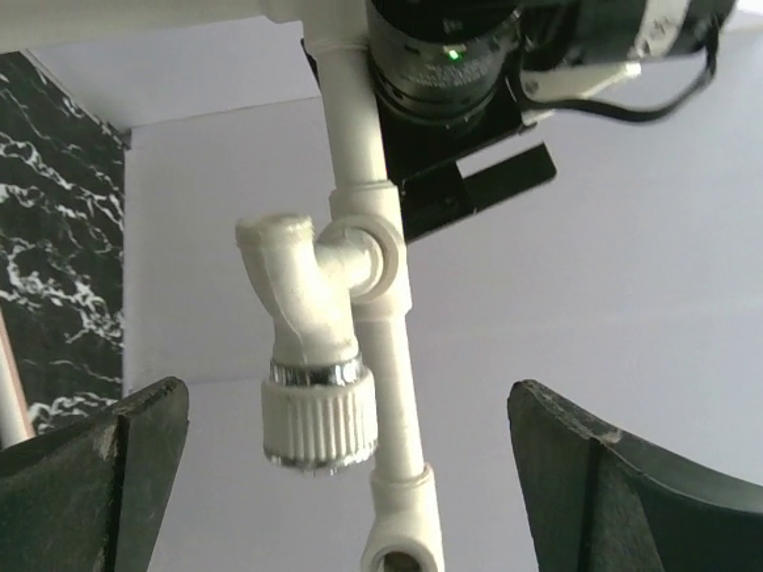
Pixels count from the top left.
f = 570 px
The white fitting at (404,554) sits 15.9 cm from the gripper's fingertips.
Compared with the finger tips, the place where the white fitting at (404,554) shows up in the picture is lower.
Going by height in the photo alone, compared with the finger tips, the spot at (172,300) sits higher.
